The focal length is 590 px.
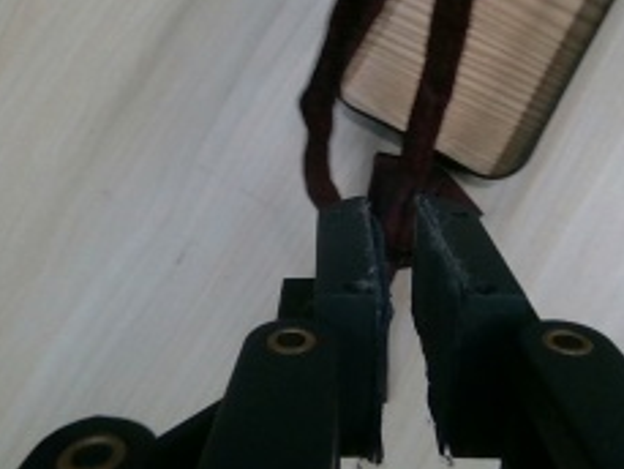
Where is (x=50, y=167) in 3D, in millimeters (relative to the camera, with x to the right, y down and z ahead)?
(-137, -35, 317)

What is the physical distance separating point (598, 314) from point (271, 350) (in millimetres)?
252

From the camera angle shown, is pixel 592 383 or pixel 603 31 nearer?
pixel 592 383

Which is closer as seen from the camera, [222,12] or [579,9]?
[579,9]

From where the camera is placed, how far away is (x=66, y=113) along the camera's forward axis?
0.317 metres

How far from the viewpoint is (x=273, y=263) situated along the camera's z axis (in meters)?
0.299

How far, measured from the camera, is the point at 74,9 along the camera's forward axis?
1.049 ft

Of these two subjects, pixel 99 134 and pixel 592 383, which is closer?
pixel 592 383

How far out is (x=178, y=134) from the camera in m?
0.309

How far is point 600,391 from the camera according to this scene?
6.3cm

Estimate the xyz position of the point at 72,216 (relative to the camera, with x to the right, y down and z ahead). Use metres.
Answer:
(-0.124, -0.010, 0.313)

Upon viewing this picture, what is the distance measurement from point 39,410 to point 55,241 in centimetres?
8.6

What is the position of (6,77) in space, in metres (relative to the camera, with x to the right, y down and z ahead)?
(-0.164, -0.085, 0.323)

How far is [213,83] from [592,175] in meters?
0.197

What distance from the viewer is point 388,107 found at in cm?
28.7

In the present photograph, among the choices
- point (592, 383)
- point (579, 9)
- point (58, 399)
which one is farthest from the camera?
point (58, 399)

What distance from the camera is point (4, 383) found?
31.4cm

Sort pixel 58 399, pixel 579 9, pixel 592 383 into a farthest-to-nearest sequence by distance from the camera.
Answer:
pixel 58 399 → pixel 579 9 → pixel 592 383

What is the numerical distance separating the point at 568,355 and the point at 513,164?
215 mm

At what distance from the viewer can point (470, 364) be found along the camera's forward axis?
0.264 ft

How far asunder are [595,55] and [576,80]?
0.053 ft

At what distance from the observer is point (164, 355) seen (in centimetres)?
30.3

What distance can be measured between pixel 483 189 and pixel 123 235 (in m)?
0.184
